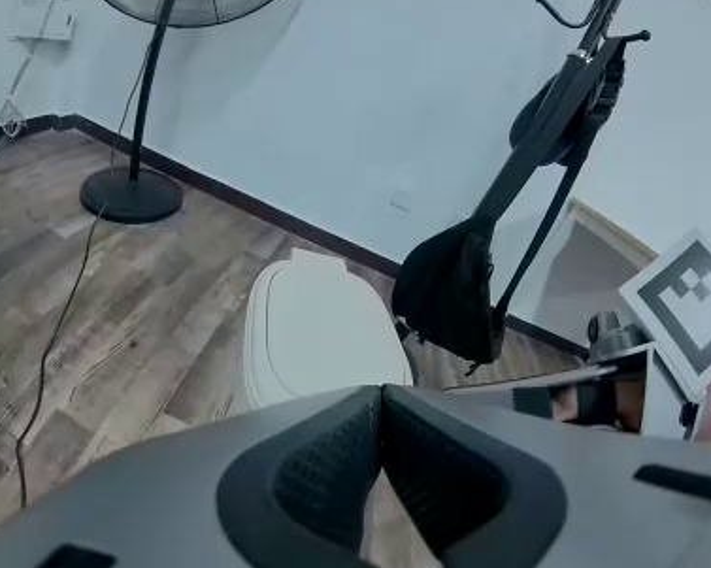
Between the spot at pixel (166, 399) and the spot at pixel (425, 368), how far is it in m?
0.843 m
Between the spot at pixel (523, 193) and the spot at pixel (283, 223), what's the distance in m?
Looks like 1.133 m.
More than 2 m between the camera and the spot at pixel (425, 368)? Write 1 for yes and 0 for no.
0
Which one is closer to the lens, the spot at pixel (281, 248) or the spot at pixel (166, 399), in this image?
That would be the spot at pixel (166, 399).
Along the viewing direction, how far away is the spot at pixel (523, 193) in m?
It's about 1.133 m away.
Depth estimate for the spot at pixel (180, 110), please. (in m)
Its depth is about 1.081 m.
